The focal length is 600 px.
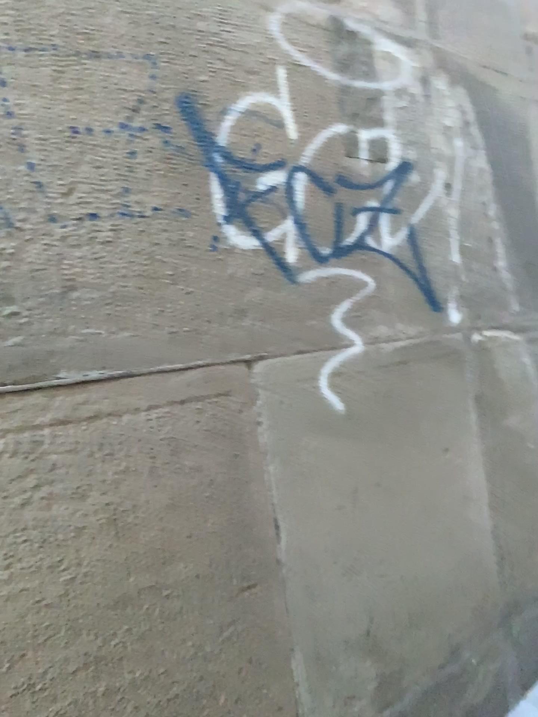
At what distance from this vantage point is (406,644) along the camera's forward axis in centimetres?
155

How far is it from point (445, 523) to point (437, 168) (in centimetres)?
106

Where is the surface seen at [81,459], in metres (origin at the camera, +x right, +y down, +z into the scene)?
(-0.33, 0.19, 1.05)

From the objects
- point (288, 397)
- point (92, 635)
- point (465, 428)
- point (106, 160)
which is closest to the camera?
point (92, 635)

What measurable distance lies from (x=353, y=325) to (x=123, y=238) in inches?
25.5

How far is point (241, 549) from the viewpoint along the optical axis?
125 cm

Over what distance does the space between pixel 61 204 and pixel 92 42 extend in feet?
1.09

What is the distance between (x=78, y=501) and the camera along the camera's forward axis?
104 centimetres

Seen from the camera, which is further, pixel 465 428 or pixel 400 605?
pixel 465 428

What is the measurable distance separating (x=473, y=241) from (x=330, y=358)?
0.78 meters

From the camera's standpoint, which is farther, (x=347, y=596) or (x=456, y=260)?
(x=456, y=260)

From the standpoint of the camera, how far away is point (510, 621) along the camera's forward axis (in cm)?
179

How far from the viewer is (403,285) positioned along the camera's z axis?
1703 mm

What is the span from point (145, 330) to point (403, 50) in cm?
121

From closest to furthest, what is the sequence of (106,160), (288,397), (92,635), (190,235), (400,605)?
(92,635) < (106,160) < (190,235) < (288,397) < (400,605)

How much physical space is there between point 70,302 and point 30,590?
0.49m

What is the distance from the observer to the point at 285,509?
135 cm

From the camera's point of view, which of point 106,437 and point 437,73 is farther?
point 437,73

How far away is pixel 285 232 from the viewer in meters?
1.42

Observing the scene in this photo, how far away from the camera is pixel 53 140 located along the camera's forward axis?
42.3 inches

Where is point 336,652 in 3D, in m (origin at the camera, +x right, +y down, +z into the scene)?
(0.16, 0.71, 1.41)

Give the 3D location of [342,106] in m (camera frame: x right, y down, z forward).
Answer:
(0.20, -0.66, 1.61)

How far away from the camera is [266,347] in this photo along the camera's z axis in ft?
4.48
